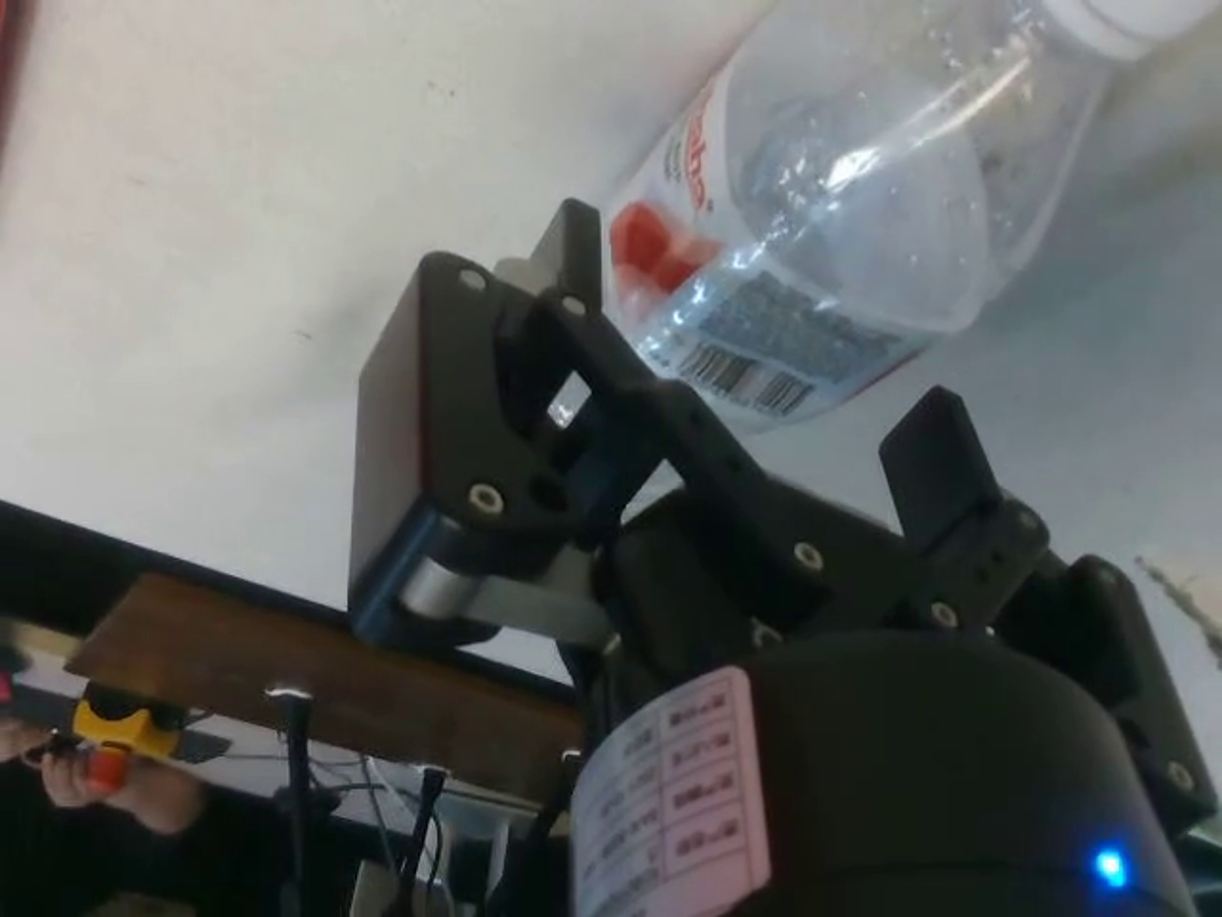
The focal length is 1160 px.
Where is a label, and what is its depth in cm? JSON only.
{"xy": [739, 325], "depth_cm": 22.9}
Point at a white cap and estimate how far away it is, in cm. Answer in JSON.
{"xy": [1127, 29], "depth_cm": 16.9}
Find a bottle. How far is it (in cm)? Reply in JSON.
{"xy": [863, 176], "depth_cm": 19.6}
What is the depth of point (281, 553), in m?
0.579
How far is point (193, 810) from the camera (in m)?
1.774
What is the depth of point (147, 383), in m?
0.432
